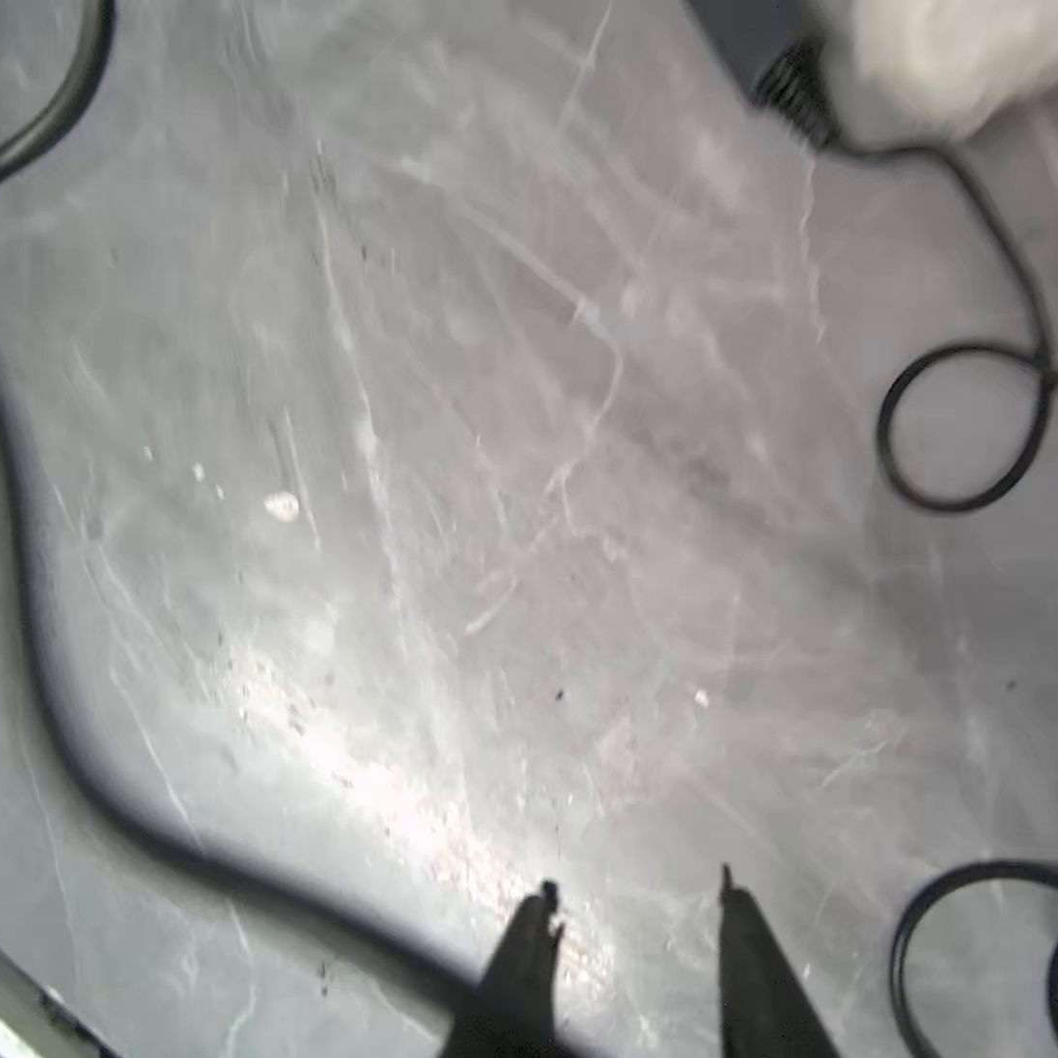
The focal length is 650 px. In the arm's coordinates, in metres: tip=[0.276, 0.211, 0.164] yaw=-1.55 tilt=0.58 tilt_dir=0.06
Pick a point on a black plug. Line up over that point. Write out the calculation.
Black plug: at (769, 41)
Spot straight below the gripper: (627, 756)
Error right in the image ≈ 0.048 m
Error up in the image ≈ 0.237 m
Image right, in the arm's axes = (cos(yaw), sin(yaw)) = (cos(-1.55), sin(-1.55)) = (0.021, -1.000)
Image up, in the arm's axes = (-sin(yaw), cos(yaw)) = (1.000, 0.021)
Move = error right × image right + error up × image up = 0.048 × (0.021, -1.000) + 0.237 × (1.000, 0.021) = (0.238, -0.043) m
Target = tip + move = (0.276, 0.211) + (0.238, -0.043) = (0.514, 0.168) m
Distance to move = √(0.238² + (-0.043)²) = 0.242 m
Already lined up (within 0.02 m)? 0.242 ≥ 0.02, so no
